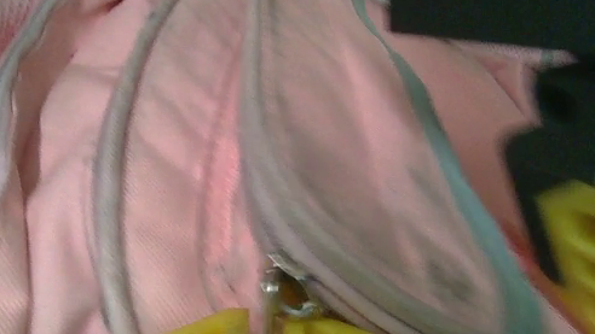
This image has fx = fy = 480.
(1) how far is the bag at (177,163) away from the gripper tips
Tell me briefly.
Solution: That's about 51 mm.
